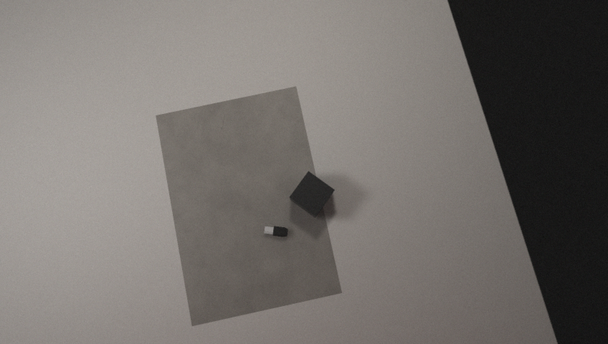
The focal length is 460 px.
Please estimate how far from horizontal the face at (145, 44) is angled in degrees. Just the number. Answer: 0
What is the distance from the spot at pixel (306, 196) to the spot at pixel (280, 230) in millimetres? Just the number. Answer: 80
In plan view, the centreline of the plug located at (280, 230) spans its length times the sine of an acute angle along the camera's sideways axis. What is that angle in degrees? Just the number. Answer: 82
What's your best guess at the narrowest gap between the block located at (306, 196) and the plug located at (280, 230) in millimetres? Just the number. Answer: 43
